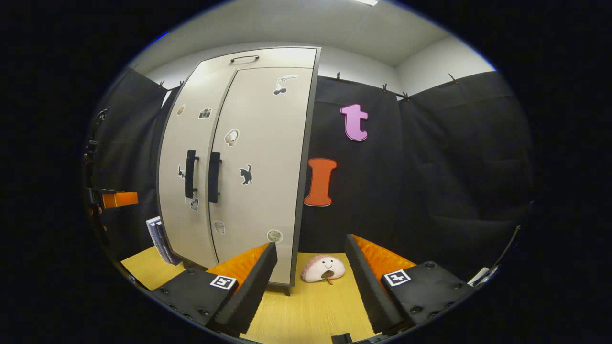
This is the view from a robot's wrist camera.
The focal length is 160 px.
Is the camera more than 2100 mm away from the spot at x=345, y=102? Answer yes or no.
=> no
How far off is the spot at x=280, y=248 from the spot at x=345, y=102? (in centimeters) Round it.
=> 96 cm
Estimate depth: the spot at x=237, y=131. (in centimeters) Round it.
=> 31 cm
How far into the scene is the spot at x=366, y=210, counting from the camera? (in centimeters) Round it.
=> 89 cm
